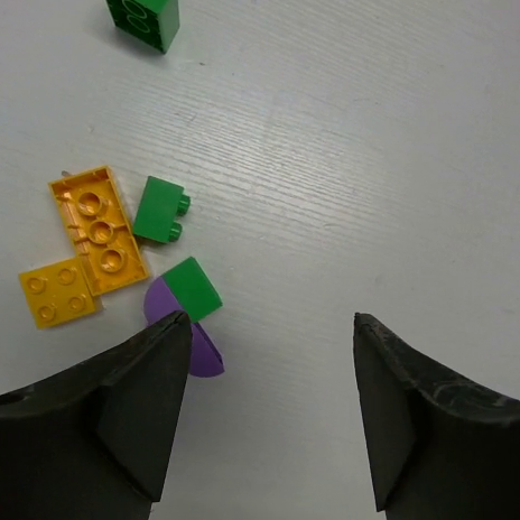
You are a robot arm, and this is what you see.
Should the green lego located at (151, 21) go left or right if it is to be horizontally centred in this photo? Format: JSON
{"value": "right"}
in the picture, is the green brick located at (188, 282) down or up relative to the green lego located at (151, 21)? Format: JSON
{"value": "down"}
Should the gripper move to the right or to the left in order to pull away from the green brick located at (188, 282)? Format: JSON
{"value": "right"}
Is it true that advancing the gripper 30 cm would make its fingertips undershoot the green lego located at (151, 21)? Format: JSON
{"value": false}
